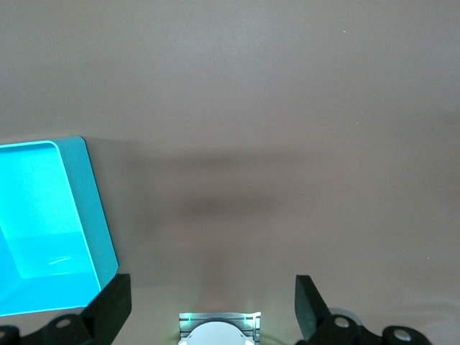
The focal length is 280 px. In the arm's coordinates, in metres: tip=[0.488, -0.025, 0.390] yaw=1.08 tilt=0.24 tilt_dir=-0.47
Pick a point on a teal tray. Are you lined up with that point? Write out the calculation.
Teal tray: at (86, 208)
Spot straight below the gripper: (225, 141)
Offset right in the image ≈ -0.256 m
Offset up in the image ≈ -0.103 m
Image right, in the arm's axes = (cos(yaw), sin(yaw)) = (cos(1.08), sin(1.08)) = (0.471, 0.882)
Image up, in the arm's axes = (-sin(yaw), cos(yaw)) = (-0.882, 0.471)
Move = offset right · image right + offset up · image up = -0.256 · (0.471, 0.882) + (-0.103) · (-0.882, 0.471) = (-0.030, -0.274) m
New position = tip + move = (0.488, -0.025) + (-0.030, -0.274) = (0.458, -0.299) m
Distance to move = √((-0.030)² + (-0.274)²) = 0.276 m
Lined up (within 0.02 m)? 0.276 ≥ 0.02, so no
